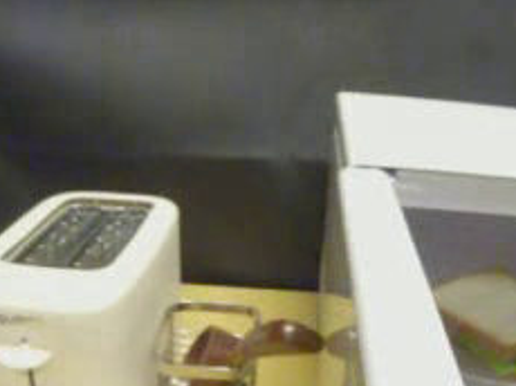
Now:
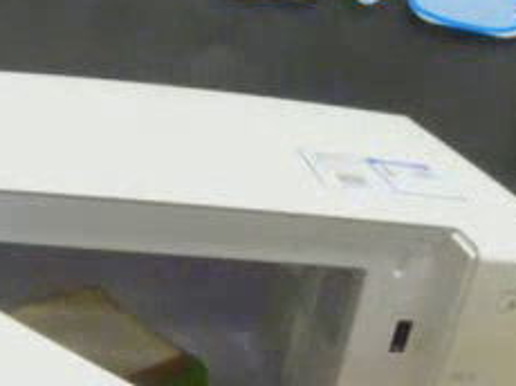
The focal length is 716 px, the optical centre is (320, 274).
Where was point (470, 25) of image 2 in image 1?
out of view
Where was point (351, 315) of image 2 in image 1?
out of view
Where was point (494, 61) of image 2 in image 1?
out of view
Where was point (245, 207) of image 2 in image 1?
out of view
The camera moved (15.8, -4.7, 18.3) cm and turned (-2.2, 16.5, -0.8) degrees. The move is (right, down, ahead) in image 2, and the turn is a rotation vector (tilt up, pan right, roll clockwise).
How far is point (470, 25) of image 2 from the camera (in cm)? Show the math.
In image 1: out of view, so can't triangulate
Depth by eye: about 73.4 cm
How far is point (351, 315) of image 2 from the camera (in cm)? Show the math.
In image 1: out of view, so can't triangulate
Depth by eye: about 41.0 cm
